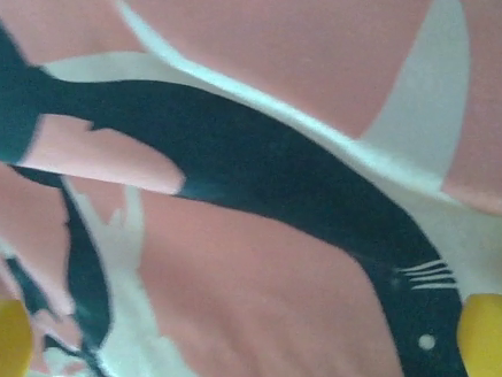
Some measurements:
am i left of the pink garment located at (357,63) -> yes
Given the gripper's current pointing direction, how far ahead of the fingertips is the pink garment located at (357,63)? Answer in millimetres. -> 33 mm or so.
